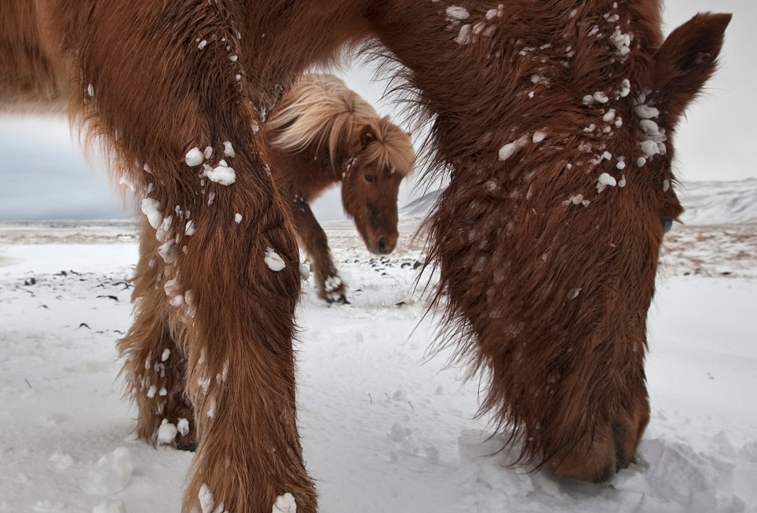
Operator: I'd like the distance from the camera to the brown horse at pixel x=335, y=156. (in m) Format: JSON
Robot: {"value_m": 3.10}
